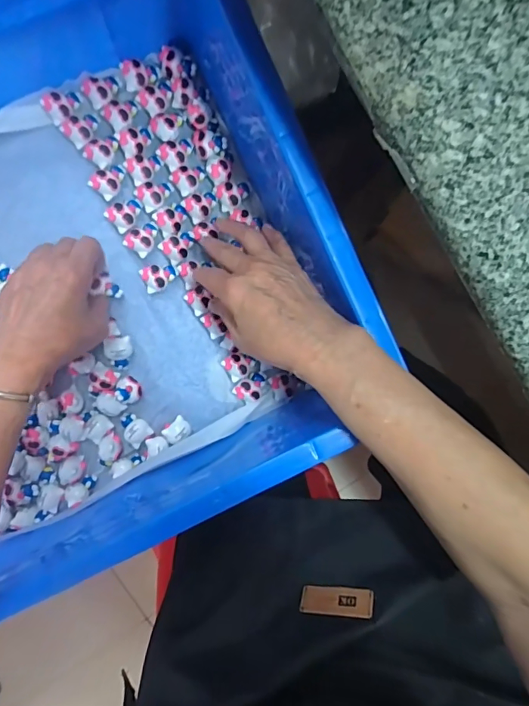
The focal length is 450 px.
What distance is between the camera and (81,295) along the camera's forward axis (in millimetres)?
364

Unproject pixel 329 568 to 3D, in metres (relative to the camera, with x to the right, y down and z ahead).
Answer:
(0.056, 0.183, 0.385)

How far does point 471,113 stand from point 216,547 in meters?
0.41

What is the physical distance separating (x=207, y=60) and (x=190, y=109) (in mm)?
45

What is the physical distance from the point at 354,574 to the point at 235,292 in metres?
0.25

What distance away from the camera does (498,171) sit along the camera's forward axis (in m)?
0.22

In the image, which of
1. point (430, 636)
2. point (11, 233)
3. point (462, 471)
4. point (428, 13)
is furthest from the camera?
point (11, 233)

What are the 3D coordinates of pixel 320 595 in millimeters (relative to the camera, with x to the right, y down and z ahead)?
(47, 201, 376)

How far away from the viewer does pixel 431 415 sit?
0.28 metres

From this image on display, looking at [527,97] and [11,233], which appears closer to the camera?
[527,97]

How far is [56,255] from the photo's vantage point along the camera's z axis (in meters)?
0.37

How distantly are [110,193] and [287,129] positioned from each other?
0.20 metres

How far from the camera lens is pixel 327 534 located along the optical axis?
0.40 m

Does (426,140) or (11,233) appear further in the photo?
(11,233)

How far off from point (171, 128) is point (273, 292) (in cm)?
21.3

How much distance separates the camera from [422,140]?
21.8 cm

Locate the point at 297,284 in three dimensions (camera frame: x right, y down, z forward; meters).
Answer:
(0.024, -0.051, 0.336)

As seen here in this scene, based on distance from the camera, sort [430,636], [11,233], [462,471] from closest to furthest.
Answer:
[462,471] → [430,636] → [11,233]

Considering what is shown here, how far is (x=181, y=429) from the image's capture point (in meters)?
0.44

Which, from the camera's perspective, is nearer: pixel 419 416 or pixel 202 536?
pixel 419 416

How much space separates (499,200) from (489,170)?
16mm

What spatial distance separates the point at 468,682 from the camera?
36.2 centimetres

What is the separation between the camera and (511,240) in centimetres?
22.6
